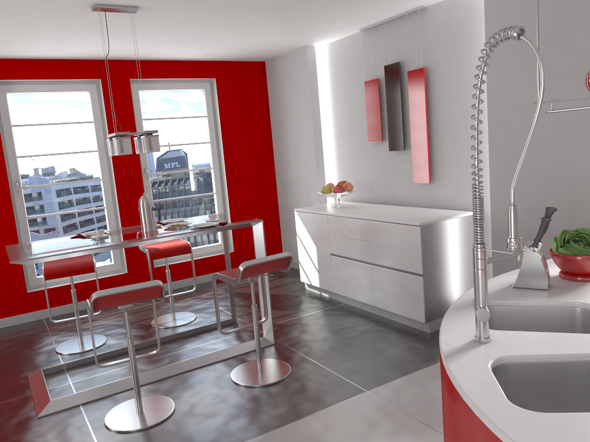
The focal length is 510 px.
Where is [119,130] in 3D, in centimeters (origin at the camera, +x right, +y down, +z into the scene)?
(-189, -97, 551)

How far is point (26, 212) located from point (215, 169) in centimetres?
212

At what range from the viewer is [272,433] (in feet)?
9.13

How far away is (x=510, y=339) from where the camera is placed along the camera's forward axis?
1.59m

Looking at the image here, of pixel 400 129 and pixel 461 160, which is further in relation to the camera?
pixel 400 129

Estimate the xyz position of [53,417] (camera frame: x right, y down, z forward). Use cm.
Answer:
(-149, 122, 317)

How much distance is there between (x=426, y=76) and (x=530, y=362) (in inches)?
136

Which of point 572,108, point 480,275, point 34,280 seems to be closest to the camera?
point 480,275

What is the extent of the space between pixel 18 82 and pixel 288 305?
3.49m

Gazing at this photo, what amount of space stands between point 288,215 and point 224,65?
196 cm

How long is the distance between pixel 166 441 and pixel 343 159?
143 inches

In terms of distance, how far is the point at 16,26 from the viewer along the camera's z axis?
3.85m

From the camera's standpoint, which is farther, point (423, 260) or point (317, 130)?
point (317, 130)

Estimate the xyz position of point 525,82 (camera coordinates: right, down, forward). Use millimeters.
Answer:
(1554, -937, 3442)

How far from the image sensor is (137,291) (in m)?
2.84

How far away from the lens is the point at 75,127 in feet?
17.7

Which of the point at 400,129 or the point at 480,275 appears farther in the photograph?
the point at 400,129

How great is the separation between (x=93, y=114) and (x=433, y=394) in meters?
4.41

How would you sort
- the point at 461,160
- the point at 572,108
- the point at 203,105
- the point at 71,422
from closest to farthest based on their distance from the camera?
the point at 572,108
the point at 71,422
the point at 461,160
the point at 203,105

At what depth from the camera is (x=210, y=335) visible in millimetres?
4358

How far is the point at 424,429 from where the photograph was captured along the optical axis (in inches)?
106

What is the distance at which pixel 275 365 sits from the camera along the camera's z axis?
3609 millimetres

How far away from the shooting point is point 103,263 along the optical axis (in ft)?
18.6
